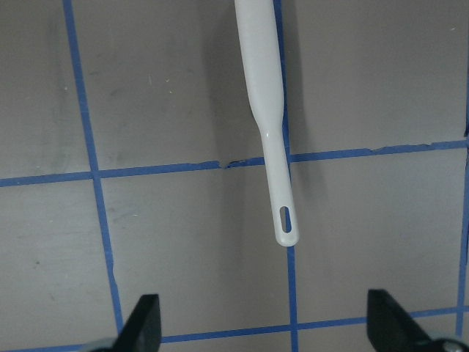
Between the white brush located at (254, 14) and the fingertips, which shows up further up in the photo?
the white brush located at (254, 14)
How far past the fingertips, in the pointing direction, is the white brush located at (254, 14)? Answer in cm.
20.3 centimetres
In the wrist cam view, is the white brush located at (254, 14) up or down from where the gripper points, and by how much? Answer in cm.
20.2 centimetres up
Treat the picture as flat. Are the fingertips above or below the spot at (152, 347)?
above
